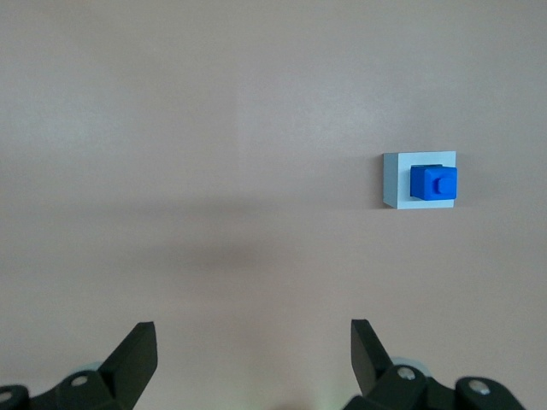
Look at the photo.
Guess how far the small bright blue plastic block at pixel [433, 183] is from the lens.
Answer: 46.5 cm.
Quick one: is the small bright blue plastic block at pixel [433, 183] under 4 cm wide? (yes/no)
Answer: no
